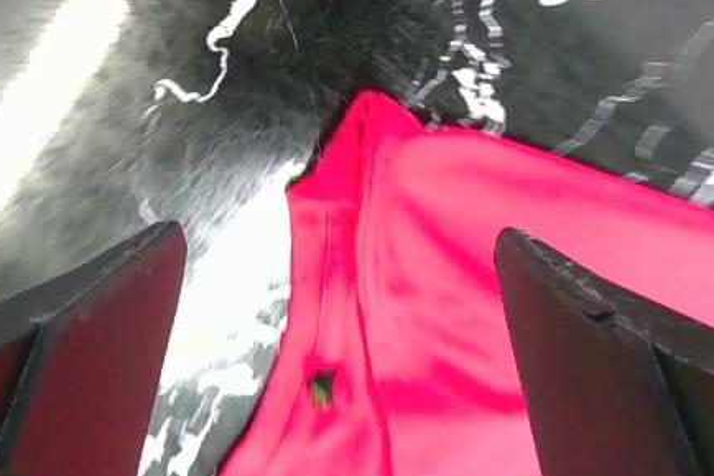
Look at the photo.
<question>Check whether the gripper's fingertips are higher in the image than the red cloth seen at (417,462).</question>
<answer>Yes.</answer>
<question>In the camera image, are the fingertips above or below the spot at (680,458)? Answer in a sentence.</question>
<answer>In the camera image, the fingertips are above the spot at (680,458).</answer>
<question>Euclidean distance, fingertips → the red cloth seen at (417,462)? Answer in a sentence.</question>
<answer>The red cloth seen at (417,462) lies roughly 16.3 centimetres from the fingertips.</answer>
